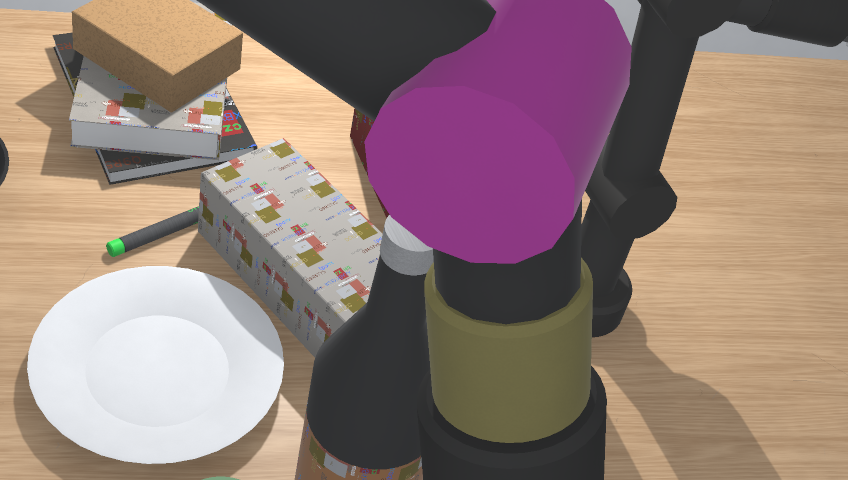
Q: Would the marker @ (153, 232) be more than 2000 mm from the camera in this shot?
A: No
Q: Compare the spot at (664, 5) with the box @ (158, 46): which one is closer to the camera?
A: The spot at (664, 5).
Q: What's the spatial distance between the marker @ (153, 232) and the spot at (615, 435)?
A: About 385 mm apart.
